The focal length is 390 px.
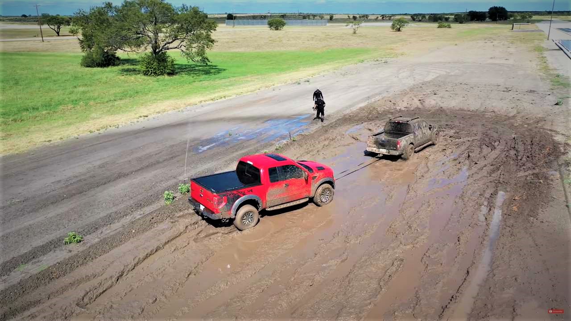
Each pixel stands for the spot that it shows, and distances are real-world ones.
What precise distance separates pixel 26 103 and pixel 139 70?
19.8 m

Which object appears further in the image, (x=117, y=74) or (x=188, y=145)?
(x=117, y=74)

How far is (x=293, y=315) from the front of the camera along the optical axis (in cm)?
782

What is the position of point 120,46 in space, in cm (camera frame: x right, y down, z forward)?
(-1813, -1251, 4253)

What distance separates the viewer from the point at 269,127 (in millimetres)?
22609

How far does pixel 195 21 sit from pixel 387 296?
133ft

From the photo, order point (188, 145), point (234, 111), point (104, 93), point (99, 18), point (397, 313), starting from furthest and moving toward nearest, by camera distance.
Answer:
point (99, 18)
point (104, 93)
point (234, 111)
point (188, 145)
point (397, 313)

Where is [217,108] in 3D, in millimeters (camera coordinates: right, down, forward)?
(-4870, -3752, 27750)

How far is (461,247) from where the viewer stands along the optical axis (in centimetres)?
1020

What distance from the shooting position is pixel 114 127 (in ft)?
75.0

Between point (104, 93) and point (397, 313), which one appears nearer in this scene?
point (397, 313)

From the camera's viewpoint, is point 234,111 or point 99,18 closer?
point 234,111

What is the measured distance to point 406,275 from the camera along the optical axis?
9055mm

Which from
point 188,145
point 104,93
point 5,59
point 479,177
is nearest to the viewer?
point 479,177

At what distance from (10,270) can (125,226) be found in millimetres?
2909

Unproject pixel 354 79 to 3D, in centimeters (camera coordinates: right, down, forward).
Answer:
(683, -807, 3841)

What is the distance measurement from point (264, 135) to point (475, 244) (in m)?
12.8

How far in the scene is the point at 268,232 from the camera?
36.1ft

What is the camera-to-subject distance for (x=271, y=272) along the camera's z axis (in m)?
9.22

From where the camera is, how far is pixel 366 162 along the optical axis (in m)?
16.7

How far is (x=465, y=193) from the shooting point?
13.5 meters

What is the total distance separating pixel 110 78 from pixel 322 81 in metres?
22.7

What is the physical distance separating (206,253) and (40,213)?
6272mm
